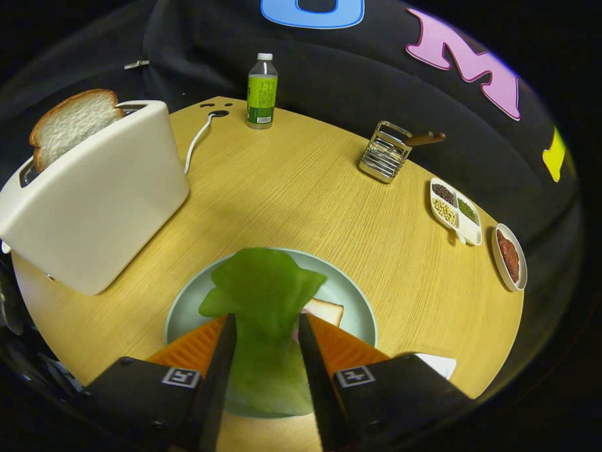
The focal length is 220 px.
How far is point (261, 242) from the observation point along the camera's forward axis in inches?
10.06

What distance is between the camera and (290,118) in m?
0.519

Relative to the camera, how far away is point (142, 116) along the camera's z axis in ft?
0.423

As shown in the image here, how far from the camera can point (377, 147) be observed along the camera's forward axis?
14.08 inches

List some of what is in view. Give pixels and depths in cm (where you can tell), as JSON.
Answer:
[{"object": "pale green plate", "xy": [355, 309], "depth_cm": 20.4}, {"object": "wire rack", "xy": [385, 152]}, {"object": "leafy greens", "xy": [265, 289]}, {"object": "green-labelled bottle", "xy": [262, 91], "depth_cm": 35.6}, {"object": "round wooden table", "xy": [304, 183], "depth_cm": 34.6}, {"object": "white toaster", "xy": [102, 197], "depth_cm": 12.4}]

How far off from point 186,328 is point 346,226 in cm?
24.5

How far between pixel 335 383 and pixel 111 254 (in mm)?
233

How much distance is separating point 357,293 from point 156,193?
0.810 feet

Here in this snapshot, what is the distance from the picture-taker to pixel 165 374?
0.168 feet

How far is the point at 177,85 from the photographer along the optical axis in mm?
581

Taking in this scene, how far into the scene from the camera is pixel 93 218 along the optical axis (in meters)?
0.122

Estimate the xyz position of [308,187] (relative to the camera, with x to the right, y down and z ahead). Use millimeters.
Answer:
(13, -70, 341)

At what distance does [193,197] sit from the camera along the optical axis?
0.283 metres

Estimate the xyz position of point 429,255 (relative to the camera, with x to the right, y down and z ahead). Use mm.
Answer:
(208, 51, 299)

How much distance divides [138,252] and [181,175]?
0.124 meters

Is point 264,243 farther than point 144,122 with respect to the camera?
Yes

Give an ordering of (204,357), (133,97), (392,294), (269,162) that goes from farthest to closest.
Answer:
(133,97) > (269,162) > (392,294) > (204,357)

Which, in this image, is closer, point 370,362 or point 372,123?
point 370,362
